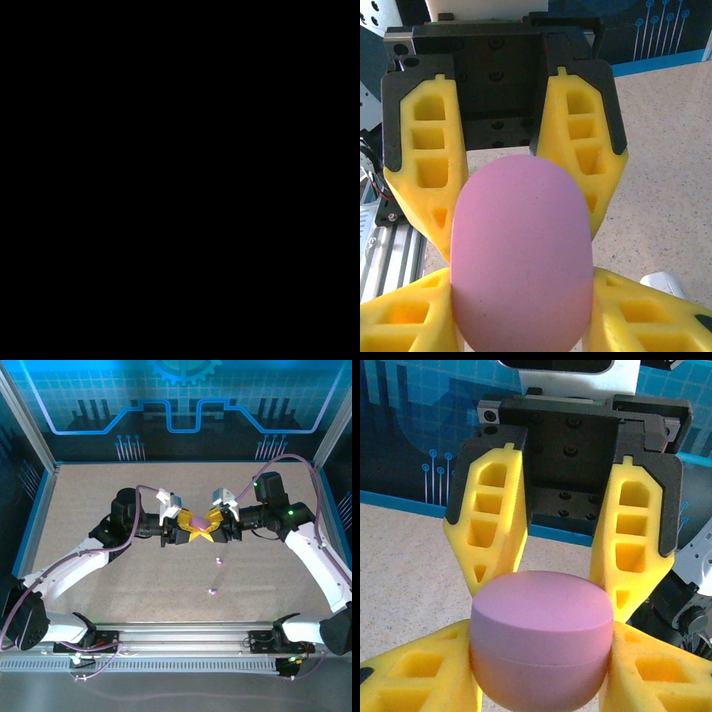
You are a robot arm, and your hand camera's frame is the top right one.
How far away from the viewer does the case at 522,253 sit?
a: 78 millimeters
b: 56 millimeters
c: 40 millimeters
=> a
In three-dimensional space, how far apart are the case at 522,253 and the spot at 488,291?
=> 14 millimeters
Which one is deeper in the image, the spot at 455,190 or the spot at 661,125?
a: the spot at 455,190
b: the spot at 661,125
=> b
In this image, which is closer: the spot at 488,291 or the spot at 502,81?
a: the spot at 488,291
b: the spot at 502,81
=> a
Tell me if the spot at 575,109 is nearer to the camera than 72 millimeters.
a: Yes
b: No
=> b
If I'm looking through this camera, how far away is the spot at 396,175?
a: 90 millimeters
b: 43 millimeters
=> a
